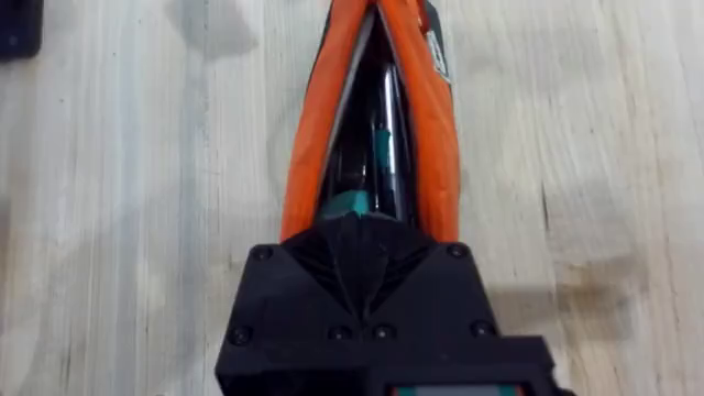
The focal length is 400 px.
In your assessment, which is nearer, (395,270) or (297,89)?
(395,270)

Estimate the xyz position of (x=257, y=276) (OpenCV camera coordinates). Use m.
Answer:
(-0.037, 0.032, 0.152)

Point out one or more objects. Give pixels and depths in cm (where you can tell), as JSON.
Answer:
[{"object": "teal band", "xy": [383, 147]}, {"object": "bag", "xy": [314, 154], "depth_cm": 20.6}]

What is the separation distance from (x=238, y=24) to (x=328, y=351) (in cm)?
27.4

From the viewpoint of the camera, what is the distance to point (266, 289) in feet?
0.474

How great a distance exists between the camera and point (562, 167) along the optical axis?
0.832 feet

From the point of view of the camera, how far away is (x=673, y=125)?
0.247 meters

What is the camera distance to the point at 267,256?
6.45 inches

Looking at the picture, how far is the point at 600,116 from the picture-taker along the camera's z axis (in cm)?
25.5

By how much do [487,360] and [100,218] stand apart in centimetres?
30.1

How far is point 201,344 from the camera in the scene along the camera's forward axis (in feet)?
0.896

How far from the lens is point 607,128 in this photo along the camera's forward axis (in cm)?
25.3

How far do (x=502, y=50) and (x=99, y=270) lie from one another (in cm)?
32.5

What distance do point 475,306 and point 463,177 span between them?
144 millimetres

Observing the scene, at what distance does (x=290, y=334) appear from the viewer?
12.3 centimetres

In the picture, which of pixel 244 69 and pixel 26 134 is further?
pixel 26 134

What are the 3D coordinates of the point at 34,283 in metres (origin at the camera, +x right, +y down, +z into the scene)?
(-0.241, 0.068, 0.301)

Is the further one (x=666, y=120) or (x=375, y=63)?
(x=666, y=120)
